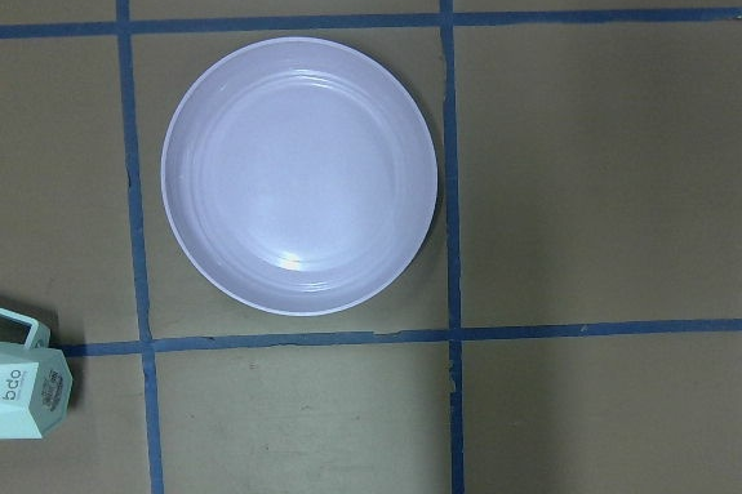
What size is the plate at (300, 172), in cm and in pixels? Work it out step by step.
Physical span ≈ 19.9 cm
Edges: (299, 38), (299, 315)
Span in the image = 315 − 38 = 277 px
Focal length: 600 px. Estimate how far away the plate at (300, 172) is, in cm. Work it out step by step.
Depth = focal length × physical span ÷ span in the image = 600 × 19.9 ÷ 277 = 43.1 cm
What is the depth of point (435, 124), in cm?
45.6
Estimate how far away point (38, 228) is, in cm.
46.0
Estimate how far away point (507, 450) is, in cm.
48.5
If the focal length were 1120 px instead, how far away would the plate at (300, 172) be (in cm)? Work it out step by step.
Depth = focal length × physical span ÷ span in the image = 1120 × 19.9 ÷ 277 = 80.5 cm
